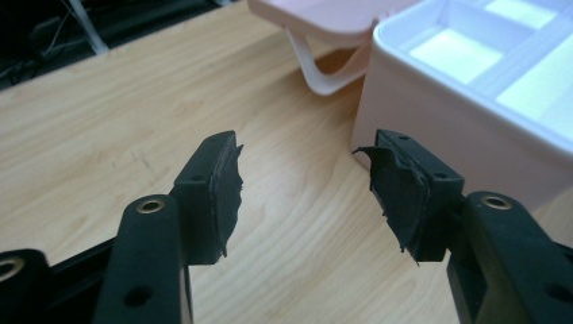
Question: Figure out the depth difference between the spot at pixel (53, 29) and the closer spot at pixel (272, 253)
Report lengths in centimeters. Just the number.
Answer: 136.6

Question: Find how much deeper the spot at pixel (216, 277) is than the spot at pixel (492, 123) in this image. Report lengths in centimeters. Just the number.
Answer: 6.7

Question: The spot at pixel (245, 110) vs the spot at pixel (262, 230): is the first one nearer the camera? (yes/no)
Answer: No.

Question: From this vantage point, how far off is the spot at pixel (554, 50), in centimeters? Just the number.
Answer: 24.2

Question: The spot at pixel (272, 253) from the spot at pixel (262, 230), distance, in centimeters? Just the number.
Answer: 2.2

